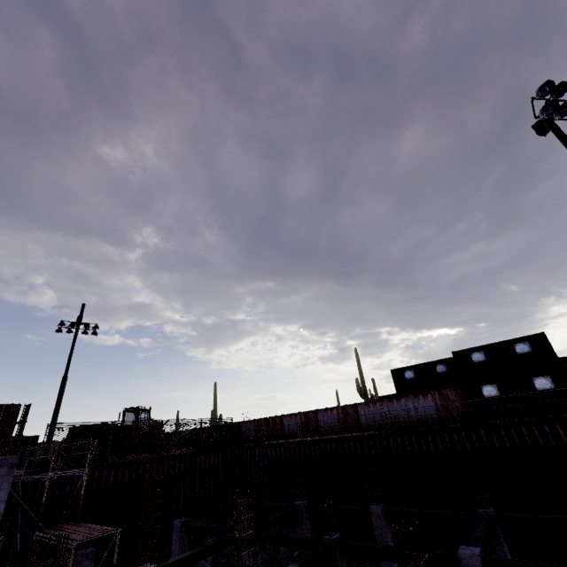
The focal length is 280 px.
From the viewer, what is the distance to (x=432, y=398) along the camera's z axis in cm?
2092

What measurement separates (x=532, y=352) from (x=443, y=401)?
7193 mm

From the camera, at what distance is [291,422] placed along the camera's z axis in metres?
27.4

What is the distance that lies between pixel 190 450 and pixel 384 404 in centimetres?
1839

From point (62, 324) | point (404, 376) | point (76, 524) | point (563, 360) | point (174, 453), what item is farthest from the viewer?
point (563, 360)

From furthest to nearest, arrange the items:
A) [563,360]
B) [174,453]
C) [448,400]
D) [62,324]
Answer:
[563,360]
[174,453]
[62,324]
[448,400]

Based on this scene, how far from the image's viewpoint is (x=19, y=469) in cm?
2283

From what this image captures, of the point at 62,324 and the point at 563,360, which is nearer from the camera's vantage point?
the point at 62,324

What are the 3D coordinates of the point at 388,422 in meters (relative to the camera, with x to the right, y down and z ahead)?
(7.45, 9.84, 20.12)

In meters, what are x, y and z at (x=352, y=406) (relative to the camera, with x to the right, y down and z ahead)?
(5.89, 10.53, 24.33)

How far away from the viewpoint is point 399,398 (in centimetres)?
2230

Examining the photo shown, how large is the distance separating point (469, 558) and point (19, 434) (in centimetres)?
1454

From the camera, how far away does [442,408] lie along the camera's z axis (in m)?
20.3

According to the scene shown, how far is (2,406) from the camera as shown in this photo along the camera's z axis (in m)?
24.2

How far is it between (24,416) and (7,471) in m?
1.56

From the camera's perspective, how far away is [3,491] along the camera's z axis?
8188mm

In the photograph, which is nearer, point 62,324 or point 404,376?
point 62,324

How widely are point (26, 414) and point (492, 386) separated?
80.8 feet

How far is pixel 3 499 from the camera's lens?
26.7ft

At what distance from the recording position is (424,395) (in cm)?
2128

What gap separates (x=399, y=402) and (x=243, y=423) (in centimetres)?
1709

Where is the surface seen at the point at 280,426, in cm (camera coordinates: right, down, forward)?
(-31, 1413, 2800)
